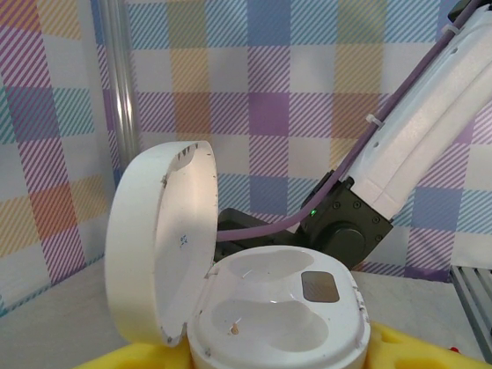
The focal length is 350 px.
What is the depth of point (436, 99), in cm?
27.3
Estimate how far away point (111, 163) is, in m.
0.789
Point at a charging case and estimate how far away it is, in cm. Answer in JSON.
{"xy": [273, 319], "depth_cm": 7.2}
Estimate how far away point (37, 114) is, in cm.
59.9
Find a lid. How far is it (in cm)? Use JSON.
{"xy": [150, 191], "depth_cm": 6.1}
